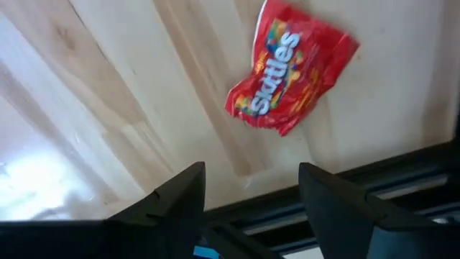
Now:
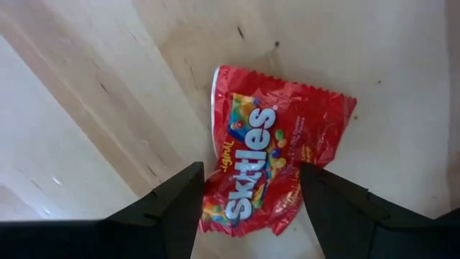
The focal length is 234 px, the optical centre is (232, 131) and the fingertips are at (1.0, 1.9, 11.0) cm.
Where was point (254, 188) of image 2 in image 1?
[273, 93]
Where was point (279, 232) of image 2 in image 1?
[284, 134]
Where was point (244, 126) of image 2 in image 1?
[276, 43]
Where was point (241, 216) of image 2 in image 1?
[260, 112]
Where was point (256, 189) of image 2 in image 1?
[275, 94]
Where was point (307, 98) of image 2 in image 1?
[324, 32]
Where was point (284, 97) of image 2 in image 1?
[308, 28]
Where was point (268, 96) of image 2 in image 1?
[297, 24]
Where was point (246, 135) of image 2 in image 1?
[277, 50]
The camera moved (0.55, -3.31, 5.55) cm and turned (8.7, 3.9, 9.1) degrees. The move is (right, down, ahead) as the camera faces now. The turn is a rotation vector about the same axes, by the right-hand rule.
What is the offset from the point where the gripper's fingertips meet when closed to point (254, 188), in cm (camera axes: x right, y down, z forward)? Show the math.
Match in image 1: (273, 93)
Lens distortion: small
Without the rotation = (273, 93) rotated by (-8.7, -3.9, -9.1) degrees = (253, 124)
Shift in y = 124 - 188 = -64 px
Pixels from centre = 124 - 131 = -7 px
Depth = (focal length * move down - pixels from centre * move ahead) / shift = (234 * (-3.31) - (-7) * 5.55) / (-64) = (-774.54 - (-38.85)) / (-64) = -735.69 / (-64) = 11.5 cm
Right of the camera = (x - centre x) * depth / focal length = (254 - 232) * 11.5 / 234 = 1.1 cm
Down from the camera = (y - centre y) * depth / focal length = (188 - 131) * 11.5 / 234 = 2.8 cm
From the fingertips = (right, down, depth) - fingertips = (1.1, 2.8, 11.5) - (1.0, 1.9, 11.0) = (0.1, 0.9, 0.5) cm
Between the fingers? yes
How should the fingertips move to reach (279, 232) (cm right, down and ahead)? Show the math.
Match in image 1: (284, 134)
Lens distortion: small
Without the rotation = (284, 134) rotated by (-8.7, -3.9, -9.1) degrees = (271, 162)
Shift in y = 162 - 232 = -70 px
Pixels from centre = 162 - 131 = 31 px
Depth = (focal length * move down - pixels from centre * move ahead) / shift = (234 * (-3.31) - 31 * 5.55) / (-70) = (-774.54 - 172.05) / (-70) = -946.59 / (-70) = 13.5 cm
Right of the camera = (x - centre x) * depth / focal length = (279 - 232) * 13.5 / 234 = 2.7 cm
Down from the camera = (y - centre y) * depth / focal length = (232 - 131) * 13.5 / 234 = 5.8 cm
From the fingertips = (right, down, depth) - fingertips = (2.7, 5.8, 13.5) - (1.0, 1.9, 11.0) = (1.7, 3.9, 2.5) cm
Between the fingers? no
